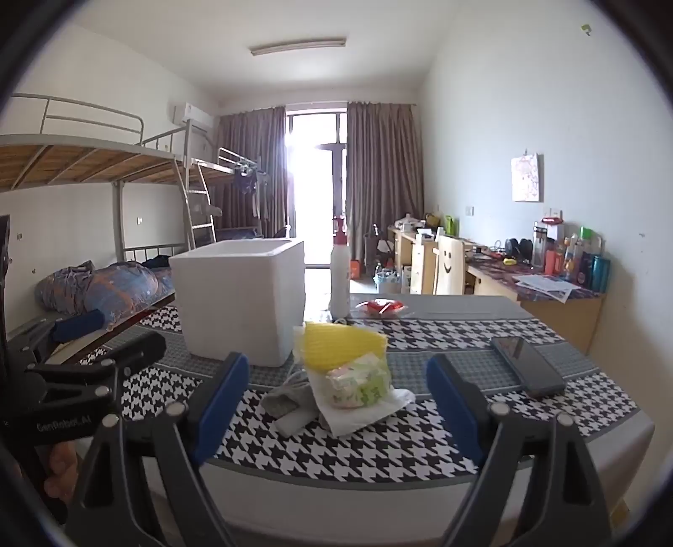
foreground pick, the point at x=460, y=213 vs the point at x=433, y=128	The point at x=460, y=213.
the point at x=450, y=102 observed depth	2.1 metres.
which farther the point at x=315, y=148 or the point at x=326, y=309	The point at x=315, y=148.
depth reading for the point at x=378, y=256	3.4 metres.
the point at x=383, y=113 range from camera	3.3 metres.
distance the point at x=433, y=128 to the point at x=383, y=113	1.0 metres.
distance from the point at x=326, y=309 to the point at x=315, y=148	3.9 metres.
